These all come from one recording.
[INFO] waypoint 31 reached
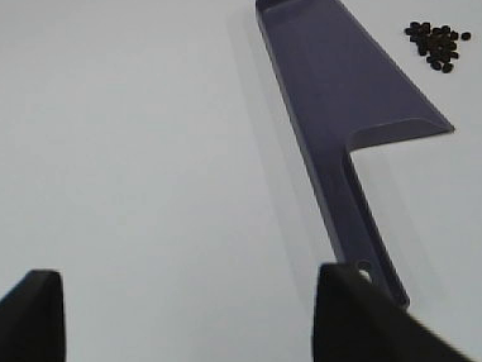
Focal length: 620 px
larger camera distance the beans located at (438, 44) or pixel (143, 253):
beans located at (438, 44)
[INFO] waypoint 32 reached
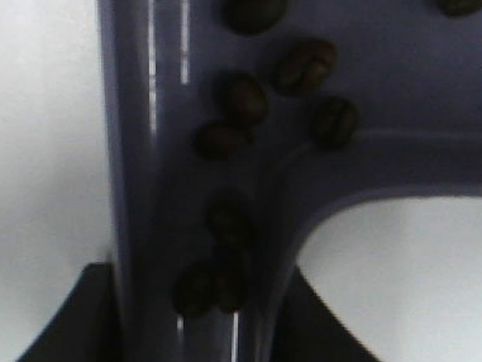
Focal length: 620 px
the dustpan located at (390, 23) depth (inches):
4.2
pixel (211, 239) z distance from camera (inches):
4.6
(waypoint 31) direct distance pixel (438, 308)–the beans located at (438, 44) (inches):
10.0
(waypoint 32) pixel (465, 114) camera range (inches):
4.6
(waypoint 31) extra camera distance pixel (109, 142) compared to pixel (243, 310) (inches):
3.9
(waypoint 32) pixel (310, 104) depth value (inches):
4.4
